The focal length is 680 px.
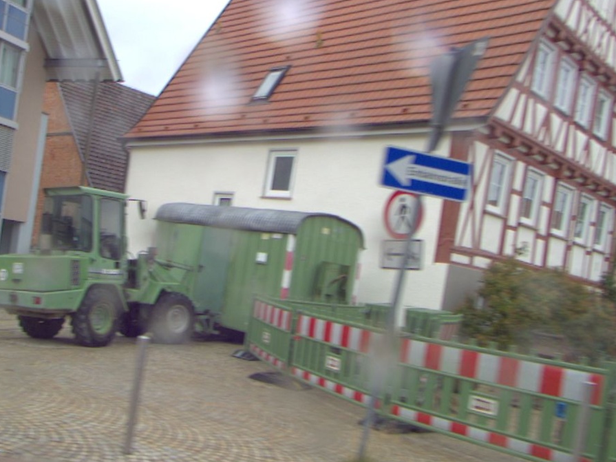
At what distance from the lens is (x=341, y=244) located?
13.8 meters

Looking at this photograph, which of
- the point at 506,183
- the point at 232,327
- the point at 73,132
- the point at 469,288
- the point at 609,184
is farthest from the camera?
the point at 73,132

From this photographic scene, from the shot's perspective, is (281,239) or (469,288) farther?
(469,288)

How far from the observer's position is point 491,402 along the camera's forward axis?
36.0 ft

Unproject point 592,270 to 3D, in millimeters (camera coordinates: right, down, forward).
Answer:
(7834, 1131, 20558)

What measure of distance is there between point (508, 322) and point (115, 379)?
791 cm

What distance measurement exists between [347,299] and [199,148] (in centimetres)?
834

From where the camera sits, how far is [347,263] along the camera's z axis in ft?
46.0

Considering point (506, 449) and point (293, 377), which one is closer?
point (506, 449)

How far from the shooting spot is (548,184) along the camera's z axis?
17882 millimetres

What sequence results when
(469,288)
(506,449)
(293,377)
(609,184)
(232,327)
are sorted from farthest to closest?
1. (609,184)
2. (469,288)
3. (232,327)
4. (293,377)
5. (506,449)

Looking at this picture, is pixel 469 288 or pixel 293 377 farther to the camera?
pixel 469 288

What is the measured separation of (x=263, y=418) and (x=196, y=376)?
7.36ft

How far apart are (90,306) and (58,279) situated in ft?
2.42

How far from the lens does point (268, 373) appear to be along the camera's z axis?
9058mm

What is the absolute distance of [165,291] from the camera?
1257 cm

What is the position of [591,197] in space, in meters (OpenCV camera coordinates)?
(7.45, -0.78, 19.86)

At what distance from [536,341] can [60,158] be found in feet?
102

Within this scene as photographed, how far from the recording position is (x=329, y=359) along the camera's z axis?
857 centimetres

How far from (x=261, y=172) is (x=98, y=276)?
777 cm

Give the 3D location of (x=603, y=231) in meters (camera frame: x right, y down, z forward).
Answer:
(8.31, 0.09, 21.20)

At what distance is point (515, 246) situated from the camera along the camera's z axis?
16.8 m

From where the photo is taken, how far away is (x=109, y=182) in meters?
36.3
